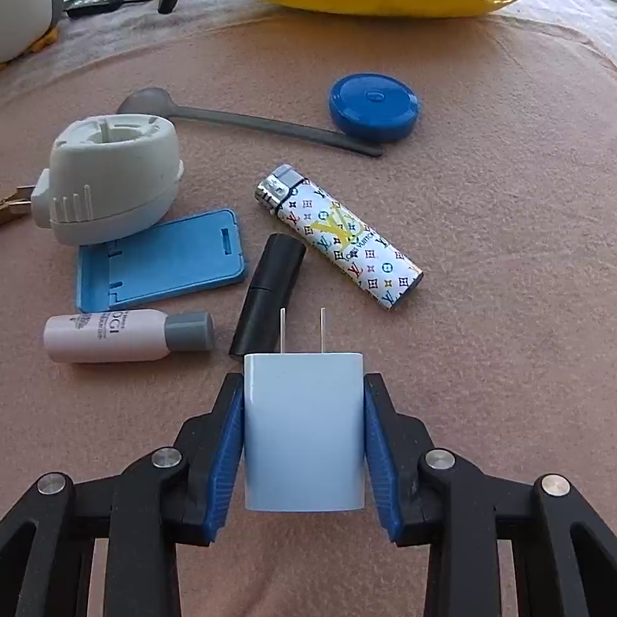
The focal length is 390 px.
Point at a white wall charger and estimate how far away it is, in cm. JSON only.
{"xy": [304, 439], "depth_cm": 10.1}
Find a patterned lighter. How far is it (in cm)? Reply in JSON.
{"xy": [342, 237], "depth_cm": 16.0}
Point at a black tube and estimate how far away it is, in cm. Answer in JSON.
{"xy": [271, 293], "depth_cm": 14.7}
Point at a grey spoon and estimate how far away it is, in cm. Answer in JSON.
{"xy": [236, 119], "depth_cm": 19.7}
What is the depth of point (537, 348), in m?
0.149
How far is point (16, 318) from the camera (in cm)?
15.7
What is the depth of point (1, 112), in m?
0.227
